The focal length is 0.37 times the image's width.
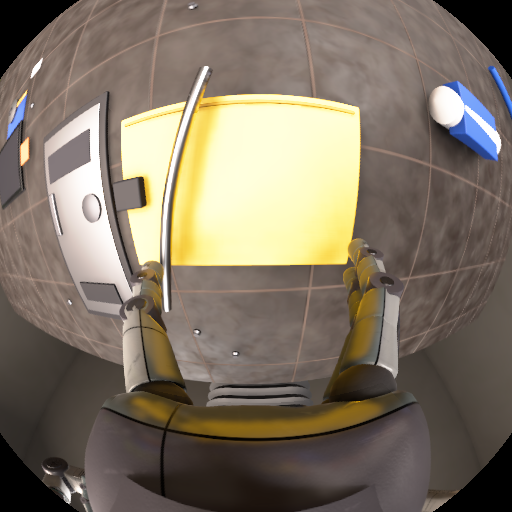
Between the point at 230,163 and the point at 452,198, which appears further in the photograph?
the point at 452,198

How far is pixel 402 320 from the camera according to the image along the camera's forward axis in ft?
0.81

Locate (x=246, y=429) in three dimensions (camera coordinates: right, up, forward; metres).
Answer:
(-0.002, -0.029, 0.022)

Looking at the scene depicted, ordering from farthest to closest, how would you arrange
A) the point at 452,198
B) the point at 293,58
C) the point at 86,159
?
the point at 452,198 → the point at 86,159 → the point at 293,58

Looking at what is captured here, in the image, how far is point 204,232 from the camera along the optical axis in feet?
0.48

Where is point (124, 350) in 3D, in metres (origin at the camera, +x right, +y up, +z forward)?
(-0.050, -0.036, 0.053)

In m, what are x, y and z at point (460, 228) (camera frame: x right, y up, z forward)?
(0.334, 0.045, 0.172)

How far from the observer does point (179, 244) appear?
0.497ft

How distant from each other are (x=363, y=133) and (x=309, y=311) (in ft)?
0.71

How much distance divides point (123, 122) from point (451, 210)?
1.338 ft

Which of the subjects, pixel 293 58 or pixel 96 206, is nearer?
pixel 293 58

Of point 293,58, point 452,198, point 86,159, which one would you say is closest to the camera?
point 293,58

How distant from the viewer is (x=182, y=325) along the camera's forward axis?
24.2cm

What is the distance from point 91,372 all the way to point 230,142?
2661 millimetres

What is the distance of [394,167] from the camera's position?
14.9 cm

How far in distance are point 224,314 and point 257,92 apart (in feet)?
0.82

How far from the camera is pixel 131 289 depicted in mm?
210

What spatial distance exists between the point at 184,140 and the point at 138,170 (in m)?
0.06

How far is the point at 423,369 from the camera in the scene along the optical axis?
3.879ft

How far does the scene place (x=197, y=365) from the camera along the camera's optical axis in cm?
28.9

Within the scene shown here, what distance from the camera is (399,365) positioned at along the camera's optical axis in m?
1.35

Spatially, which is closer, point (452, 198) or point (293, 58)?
point (293, 58)

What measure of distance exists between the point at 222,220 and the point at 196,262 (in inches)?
1.78
